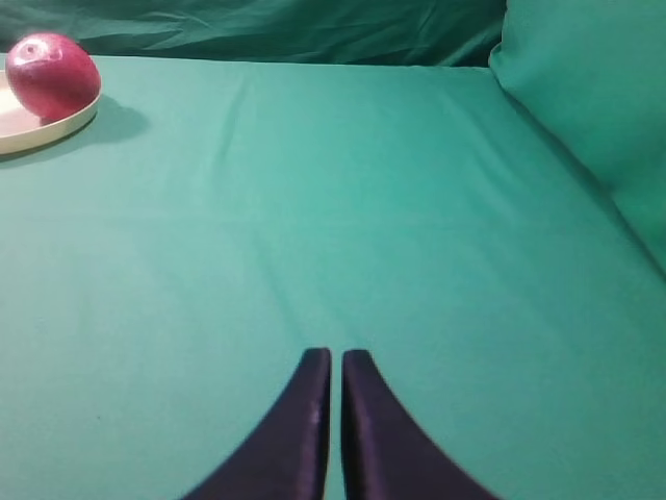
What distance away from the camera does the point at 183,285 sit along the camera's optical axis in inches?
13.33

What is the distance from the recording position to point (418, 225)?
1.291ft

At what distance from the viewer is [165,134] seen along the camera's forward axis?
0.506m

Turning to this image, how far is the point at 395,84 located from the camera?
0.613 m

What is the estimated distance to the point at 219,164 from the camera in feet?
1.518

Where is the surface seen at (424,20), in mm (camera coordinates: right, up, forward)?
(119, 285, 665)

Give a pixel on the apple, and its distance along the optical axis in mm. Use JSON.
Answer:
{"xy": [53, 76], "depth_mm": 473}

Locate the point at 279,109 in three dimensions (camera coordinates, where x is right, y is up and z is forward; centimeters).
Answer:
(-5.6, 14.2, 55.5)

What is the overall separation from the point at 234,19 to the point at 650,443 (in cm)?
63.9

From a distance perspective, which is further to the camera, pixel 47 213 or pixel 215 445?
pixel 47 213

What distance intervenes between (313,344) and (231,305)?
61 mm

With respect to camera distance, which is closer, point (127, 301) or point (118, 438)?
point (118, 438)

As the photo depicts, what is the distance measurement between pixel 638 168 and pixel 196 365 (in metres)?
0.332

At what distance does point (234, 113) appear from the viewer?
21.51 inches

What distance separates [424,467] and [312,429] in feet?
0.063

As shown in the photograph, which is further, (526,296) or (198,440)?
(526,296)

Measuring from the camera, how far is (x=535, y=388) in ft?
0.916

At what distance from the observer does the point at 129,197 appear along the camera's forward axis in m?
0.419
